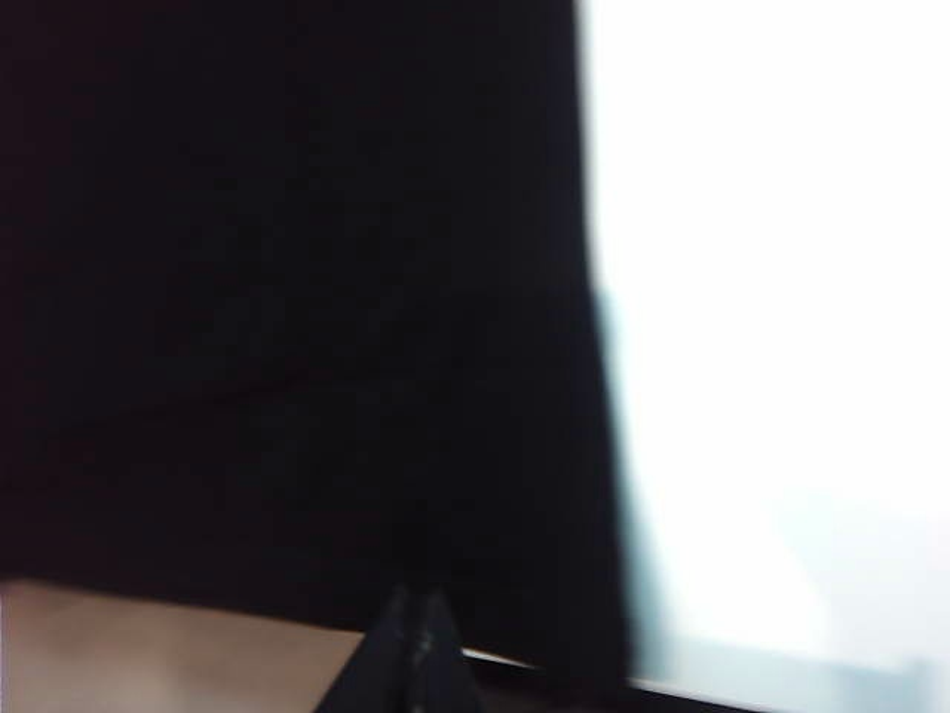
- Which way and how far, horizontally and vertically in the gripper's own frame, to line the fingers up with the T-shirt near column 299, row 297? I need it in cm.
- Left 6.0 centimetres, then down 2.7 centimetres.
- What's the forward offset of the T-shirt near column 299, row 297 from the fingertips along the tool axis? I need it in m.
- About 0.152 metres.
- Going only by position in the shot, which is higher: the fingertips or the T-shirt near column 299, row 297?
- The T-shirt near column 299, row 297.
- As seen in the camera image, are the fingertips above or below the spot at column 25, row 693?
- Above.
